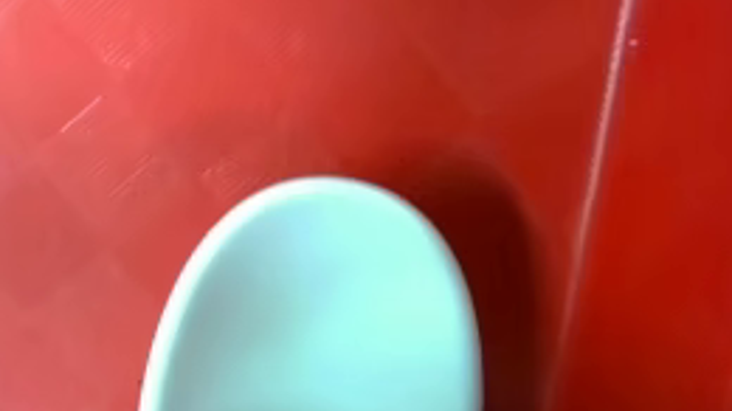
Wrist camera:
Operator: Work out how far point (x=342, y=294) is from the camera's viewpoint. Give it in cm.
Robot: Roughly 8.9 centimeters.
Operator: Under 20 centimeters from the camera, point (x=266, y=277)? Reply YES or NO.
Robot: YES.
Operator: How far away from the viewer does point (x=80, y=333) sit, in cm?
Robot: 9.8 centimeters, roughly.
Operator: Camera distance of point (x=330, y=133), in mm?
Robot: Looks like 90 millimeters.
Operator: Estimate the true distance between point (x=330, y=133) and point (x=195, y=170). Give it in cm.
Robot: Straight line: 1.4 centimeters.
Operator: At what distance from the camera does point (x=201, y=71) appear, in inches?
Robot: I'd say 3.5 inches.
